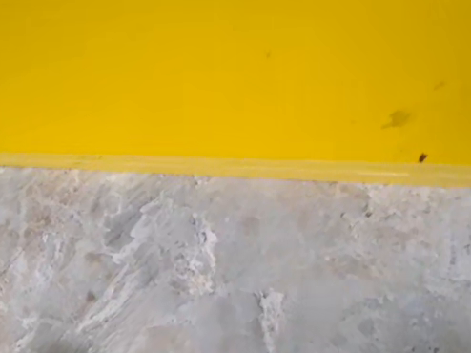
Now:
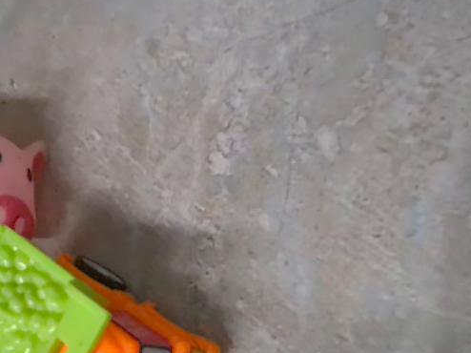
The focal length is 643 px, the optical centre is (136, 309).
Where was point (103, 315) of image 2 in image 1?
out of view
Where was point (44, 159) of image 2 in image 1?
out of view
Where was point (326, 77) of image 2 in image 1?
out of view
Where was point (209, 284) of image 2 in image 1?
out of view
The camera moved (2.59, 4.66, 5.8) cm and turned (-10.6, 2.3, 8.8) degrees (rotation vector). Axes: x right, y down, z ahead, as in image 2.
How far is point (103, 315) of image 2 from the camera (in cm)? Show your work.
In image 1: out of view, so can't triangulate
Depth by eye ≈ 11.2 cm
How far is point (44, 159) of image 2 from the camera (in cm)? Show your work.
In image 1: out of view, so can't triangulate
Depth by eye ≈ 16.1 cm
